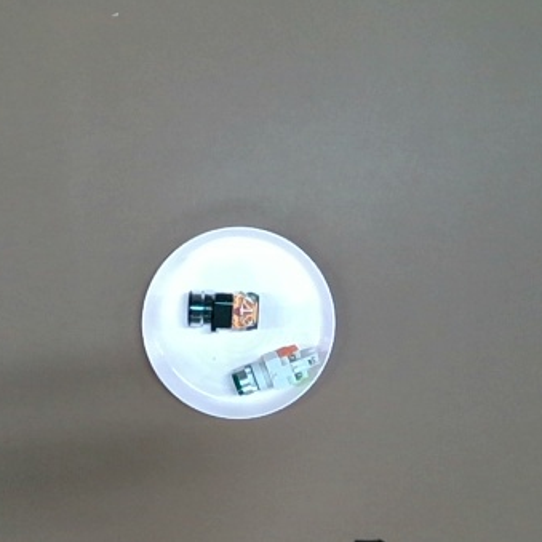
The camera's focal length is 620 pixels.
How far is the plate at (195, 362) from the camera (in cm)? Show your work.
Physical span: about 18.4 cm
Edges: (239, 227), (239, 418)
Apparent span = 418 - 227 = 191 px
Distance = focal length * physical span / apparent span = 620 * 18.4 / 191 = 59.7 cm
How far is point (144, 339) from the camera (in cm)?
59.4
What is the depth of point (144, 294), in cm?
60.9
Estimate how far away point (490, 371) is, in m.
0.613
